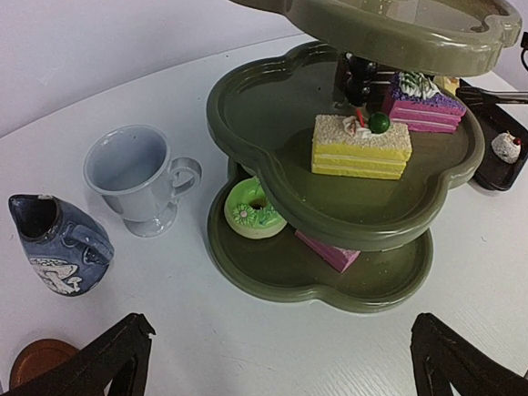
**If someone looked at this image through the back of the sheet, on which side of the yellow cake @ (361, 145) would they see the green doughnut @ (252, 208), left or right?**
Right

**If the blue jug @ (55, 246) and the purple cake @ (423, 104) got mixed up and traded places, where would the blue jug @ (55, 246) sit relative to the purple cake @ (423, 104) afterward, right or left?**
Right

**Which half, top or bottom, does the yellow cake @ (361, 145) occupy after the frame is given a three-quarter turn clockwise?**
Top

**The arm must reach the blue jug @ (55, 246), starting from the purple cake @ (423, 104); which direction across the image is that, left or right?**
Left

